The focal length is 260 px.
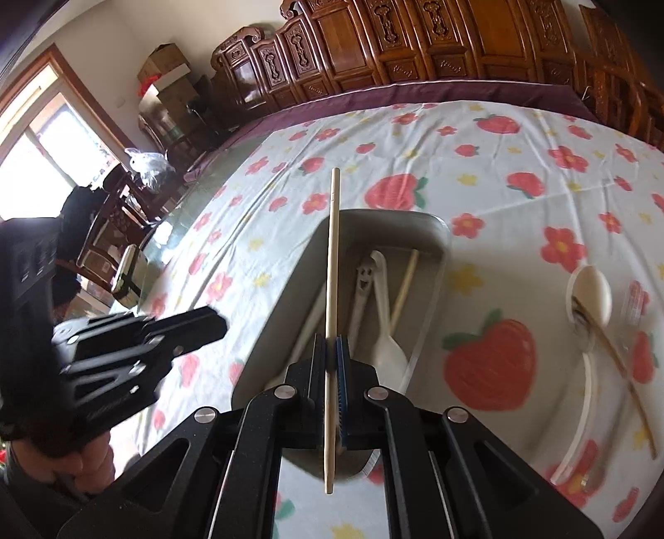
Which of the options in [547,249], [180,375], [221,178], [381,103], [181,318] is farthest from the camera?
[381,103]

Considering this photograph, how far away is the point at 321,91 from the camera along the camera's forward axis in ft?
3.474

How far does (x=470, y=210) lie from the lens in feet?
0.783

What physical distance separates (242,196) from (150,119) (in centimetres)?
162.6

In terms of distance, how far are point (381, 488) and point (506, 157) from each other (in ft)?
1.289

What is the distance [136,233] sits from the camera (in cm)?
94.0

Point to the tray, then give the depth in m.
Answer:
[415, 218], 0.201 m

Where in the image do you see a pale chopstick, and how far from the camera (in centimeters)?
[333, 248], 13.7 centimeters

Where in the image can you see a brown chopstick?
(612, 352)

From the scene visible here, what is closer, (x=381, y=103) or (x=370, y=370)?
(x=370, y=370)

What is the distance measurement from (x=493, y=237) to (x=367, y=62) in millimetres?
1129

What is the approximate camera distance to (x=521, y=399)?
0.133 metres

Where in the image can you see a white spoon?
(591, 290)

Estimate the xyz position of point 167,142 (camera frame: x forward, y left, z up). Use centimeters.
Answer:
(134.6, 115.6, 97.0)

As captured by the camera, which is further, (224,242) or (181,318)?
(224,242)

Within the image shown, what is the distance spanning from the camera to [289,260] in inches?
12.24

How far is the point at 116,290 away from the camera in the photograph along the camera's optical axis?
41.4 centimetres

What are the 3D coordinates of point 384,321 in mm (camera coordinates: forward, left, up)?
(202, -43, -34)

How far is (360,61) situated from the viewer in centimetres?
84.4

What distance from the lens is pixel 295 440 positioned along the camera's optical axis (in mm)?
66

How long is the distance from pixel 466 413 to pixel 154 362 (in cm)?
13.1
